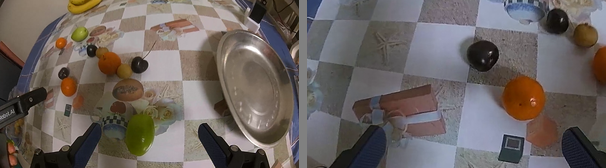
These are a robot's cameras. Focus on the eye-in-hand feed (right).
Prompt: need width of the dark plum near (482, 55)
Response: 3.0 cm

Prompt: How far is the dark plum near (482, 55) from where the picture was taken?
Response: 19.1 cm

